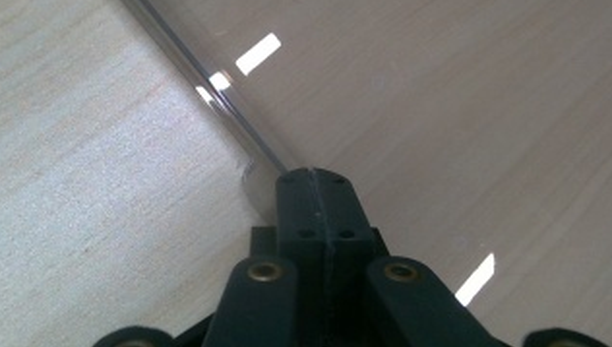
Can you tell how far the spot at pixel column 169, row 297 is from the camera?
Options: 19.0 centimeters | 10.7 centimeters
=> 10.7 centimeters
Can you tell how far the spot at pixel column 485, row 251 is from the camera?
Options: 6.6 centimeters | 57.2 centimeters | 27.9 centimeters | 13.6 centimeters
=> 13.6 centimeters
Can you tell how far the spot at pixel column 101, row 223 is from the camera?
Options: 10.5 centimeters | 15.8 centimeters
=> 10.5 centimeters
Can you tell how far the spot at pixel column 262, row 318 is from the camera?
Options: 2.5 centimeters | 5.9 centimeters | 1.7 centimeters | 3.9 centimeters
=> 5.9 centimeters
Can you tell how far the spot at pixel column 217, row 61 is from the camera?
Options: 23.0 centimeters | 12.0 centimeters
=> 12.0 centimeters
